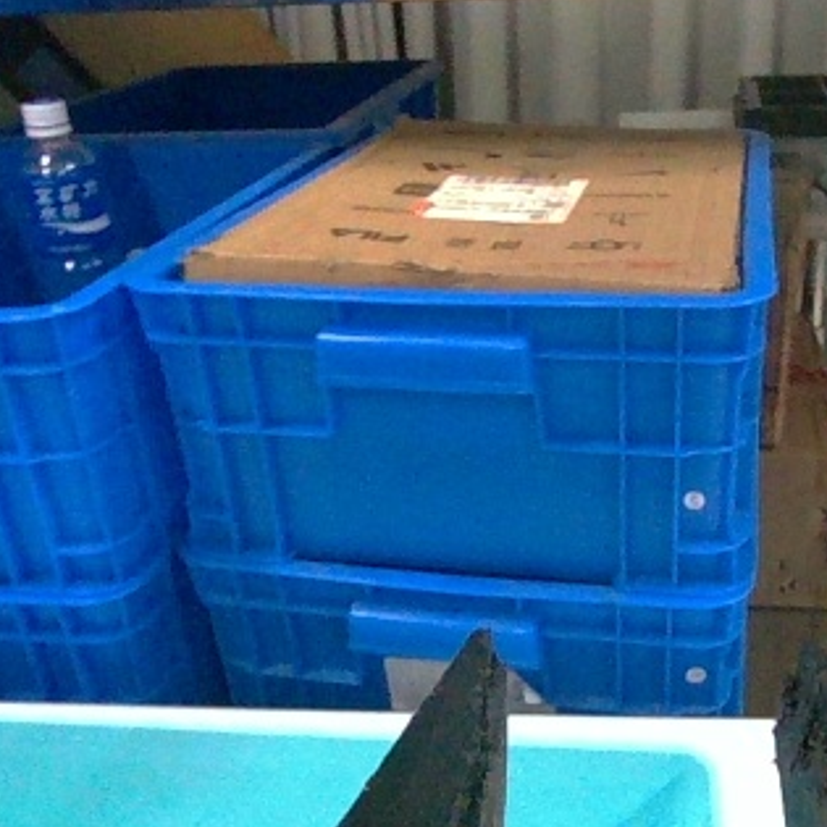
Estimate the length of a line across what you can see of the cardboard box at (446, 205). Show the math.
Physical size ≈ 28.6 cm
Endpoints: (278, 201), (740, 212)
Size in the image = √((740 - 278)² + (212 - 201)²) = 462 px
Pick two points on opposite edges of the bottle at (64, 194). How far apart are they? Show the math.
Physical size ≈ 5.2 cm
Endpoints: (31, 201), (103, 186)
Size in the image = √((103 - 31)² + (201 - 186)²) = 74 px
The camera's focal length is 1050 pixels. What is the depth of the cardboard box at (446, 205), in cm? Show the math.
Distance from the camera = focal length · physical size / size in the image = 1050 · 28.6 / 462 = 65.0 cm
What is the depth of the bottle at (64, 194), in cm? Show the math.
Distance from the camera = focal length · physical size / size in the image = 1050 · 5.2 / 74 = 73.8 cm
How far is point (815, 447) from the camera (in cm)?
90.6
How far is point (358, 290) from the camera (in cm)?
50.0
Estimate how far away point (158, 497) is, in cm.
58.0
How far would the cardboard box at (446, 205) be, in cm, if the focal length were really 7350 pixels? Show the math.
Distance from the camera = focal length · physical size / size in the image = 7350 · 28.6 / 462 = 455.0 cm
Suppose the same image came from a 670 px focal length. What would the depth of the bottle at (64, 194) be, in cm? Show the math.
Distance from the camera = focal length · physical size / size in the image = 670 · 5.2 / 74 = 47.1 cm
